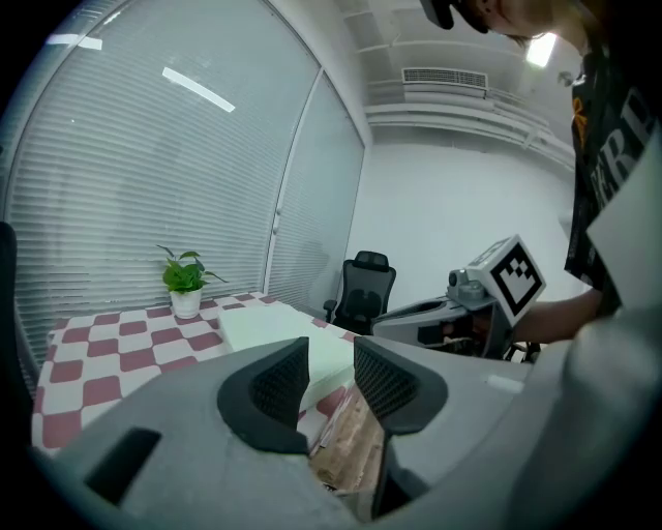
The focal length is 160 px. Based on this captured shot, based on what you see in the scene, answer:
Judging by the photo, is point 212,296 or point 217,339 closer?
point 217,339

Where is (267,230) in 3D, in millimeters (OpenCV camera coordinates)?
(-344, -177, 795)

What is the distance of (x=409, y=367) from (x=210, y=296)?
0.762 meters

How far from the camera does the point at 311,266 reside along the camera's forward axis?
123.8 centimetres

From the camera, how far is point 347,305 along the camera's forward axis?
1.449 meters

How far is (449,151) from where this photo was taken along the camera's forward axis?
1.462m

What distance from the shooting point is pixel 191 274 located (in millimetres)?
392

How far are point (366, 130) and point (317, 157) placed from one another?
1237 millimetres

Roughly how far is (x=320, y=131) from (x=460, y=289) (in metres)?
1.290

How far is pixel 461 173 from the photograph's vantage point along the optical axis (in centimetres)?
141.7

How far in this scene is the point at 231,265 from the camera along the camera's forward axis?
2.132 ft

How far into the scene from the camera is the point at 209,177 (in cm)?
46.8

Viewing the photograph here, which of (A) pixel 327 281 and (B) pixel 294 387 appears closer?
(B) pixel 294 387

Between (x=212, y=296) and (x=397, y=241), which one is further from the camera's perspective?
(x=397, y=241)

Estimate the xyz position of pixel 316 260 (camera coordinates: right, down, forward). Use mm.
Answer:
(-126, -23, 1270)

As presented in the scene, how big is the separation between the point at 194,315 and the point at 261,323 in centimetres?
24.4

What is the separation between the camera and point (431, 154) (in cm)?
153.8
